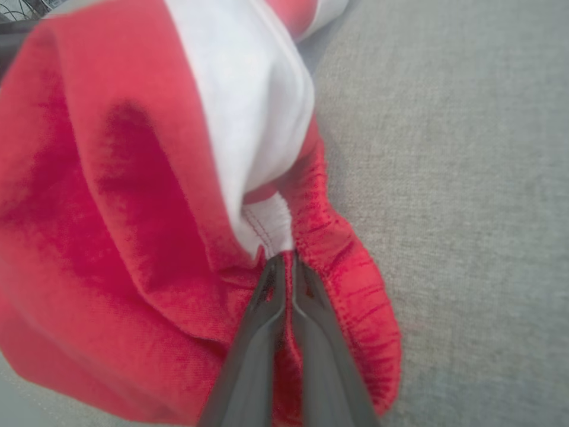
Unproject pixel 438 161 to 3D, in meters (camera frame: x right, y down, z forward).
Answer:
(0.047, -0.016, 0.089)

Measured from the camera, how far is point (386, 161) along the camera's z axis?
0.096 meters

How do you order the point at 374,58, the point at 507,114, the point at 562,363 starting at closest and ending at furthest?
the point at 562,363, the point at 507,114, the point at 374,58

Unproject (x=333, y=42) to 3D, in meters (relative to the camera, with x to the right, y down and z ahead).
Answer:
(0.020, -0.071, 0.128)

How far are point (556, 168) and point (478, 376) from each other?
0.058 meters

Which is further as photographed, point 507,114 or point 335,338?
point 507,114

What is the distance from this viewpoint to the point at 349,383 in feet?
0.177

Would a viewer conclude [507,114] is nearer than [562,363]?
No

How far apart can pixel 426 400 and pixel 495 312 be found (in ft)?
0.091

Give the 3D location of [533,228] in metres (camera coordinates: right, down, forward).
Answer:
(0.064, 0.004, 0.073)

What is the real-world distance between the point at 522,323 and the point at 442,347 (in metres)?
0.019

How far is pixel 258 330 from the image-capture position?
0.068 meters

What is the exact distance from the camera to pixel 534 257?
0.071 metres

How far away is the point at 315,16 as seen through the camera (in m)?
0.124

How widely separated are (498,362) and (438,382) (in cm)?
1.5

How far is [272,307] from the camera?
0.075 meters

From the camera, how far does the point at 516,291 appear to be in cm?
7.0

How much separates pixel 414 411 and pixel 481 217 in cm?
5.4

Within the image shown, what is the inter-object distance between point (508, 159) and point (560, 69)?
3.5 cm

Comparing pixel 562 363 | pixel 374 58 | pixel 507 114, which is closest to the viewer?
pixel 562 363

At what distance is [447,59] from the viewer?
0.339ft

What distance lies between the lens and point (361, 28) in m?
0.125

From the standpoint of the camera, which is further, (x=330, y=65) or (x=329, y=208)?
(x=330, y=65)
